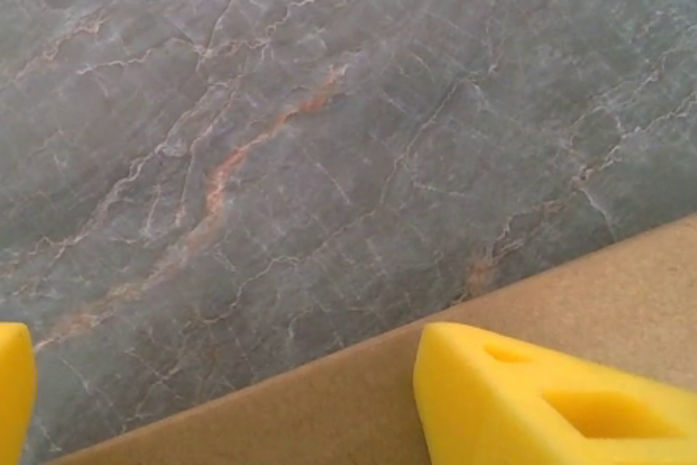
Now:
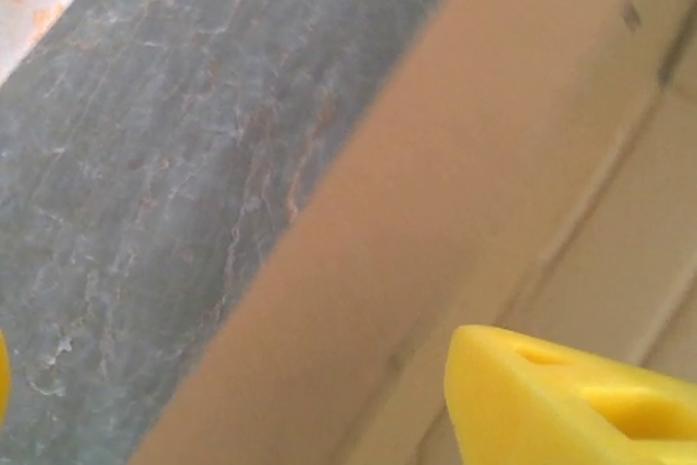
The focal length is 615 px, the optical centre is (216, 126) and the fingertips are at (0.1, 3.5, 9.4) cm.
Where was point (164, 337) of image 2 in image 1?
out of view
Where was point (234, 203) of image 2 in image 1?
[153, 133]
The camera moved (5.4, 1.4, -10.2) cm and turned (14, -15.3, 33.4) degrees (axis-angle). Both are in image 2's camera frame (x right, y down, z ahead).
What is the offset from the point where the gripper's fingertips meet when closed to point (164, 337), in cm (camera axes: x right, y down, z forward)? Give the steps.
Same point in image 1: out of view, so can't triangulate
Depth by eye ~ 34.4 cm
Right of the camera = (x - centre x) * depth / focal length = (164 - 216) * 34.4 / 615 = -2.9 cm
Down from the camera = (y - centre y) * depth / focal length = (337 - 126) * 34.4 / 615 = 11.8 cm
From the fingertips = (right, down, depth) - fingertips = (-2.9, 11.8, 34.4) - (0.1, 3.5, 9.4) = (-3.0, 8.3, 25.0) cm
Would the fingertips close on that exact spot? no
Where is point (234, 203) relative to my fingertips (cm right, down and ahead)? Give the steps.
Same point in image 1: (153, 133)
Lens distortion: small
Corrected for the turn = (153, 133) rotated by (-14, 15.3, -33.4) degrees = (370, 267)
Disparity in x = 370 - 234 = 136 px
Pixels from centre = 370 - 216 = 154 px
Depth = (focal length * move right - pixels from centre * move ahead) / disparity = (615 * 5.4 - 154 * (-10.2)) / 136 = (3321 - (-1570.8)) / 136 = 4891.8 / 136 = 36.0 cm
Right of the camera = (x - centre x) * depth / focal length = (234 - 216) * 36.0 / 615 = 1.1 cm
Down from the camera = (y - centre y) * depth / focal length = (203 - 126) * 36.0 / 615 = 4.5 cm
From the fingertips = (right, down, depth) - fingertips = (1.1, 4.5, 36.0) - (0.1, 3.5, 9.4) = (1.0, 1.0, 26.6) cm
Would the fingertips close on that exact spot? no
